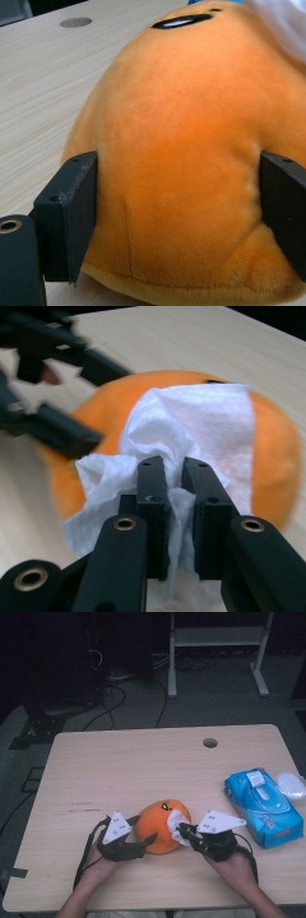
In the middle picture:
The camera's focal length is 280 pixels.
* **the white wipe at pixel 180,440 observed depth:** 11.0 centimeters
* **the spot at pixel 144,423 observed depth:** 11.3 centimeters
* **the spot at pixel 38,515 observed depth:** 18.8 centimeters
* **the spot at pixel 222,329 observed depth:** 47.4 centimeters
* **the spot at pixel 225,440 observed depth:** 11.5 centimeters
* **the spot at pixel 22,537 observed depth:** 17.6 centimeters
